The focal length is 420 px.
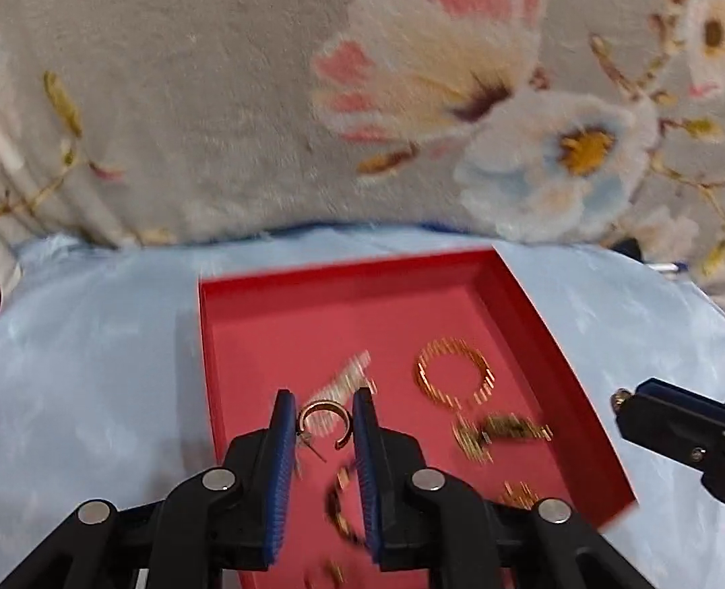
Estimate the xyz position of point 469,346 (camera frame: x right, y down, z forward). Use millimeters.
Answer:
(87, 42, 329)

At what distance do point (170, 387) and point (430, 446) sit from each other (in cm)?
18.9

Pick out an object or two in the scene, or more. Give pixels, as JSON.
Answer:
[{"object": "small gold hoop earring", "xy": [323, 420]}, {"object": "gold chain bracelet", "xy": [454, 375]}]

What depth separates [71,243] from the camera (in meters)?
0.357

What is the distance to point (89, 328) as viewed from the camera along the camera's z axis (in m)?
0.286

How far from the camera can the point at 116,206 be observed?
350mm

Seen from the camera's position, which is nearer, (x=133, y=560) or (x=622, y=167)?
(x=133, y=560)

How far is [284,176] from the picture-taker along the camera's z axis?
361 millimetres

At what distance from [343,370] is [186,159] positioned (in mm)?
225

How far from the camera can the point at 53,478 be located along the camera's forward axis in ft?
0.665

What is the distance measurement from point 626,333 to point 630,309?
3.6 cm

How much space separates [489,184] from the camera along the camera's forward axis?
38.5cm

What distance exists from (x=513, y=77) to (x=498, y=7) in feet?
0.206

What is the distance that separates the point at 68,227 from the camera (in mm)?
358

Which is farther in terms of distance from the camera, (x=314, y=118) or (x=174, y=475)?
(x=314, y=118)

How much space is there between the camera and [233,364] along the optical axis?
28.5cm

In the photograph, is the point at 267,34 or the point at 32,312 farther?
the point at 32,312

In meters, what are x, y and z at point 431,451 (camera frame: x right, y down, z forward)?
(0.048, 0.106, 0.266)
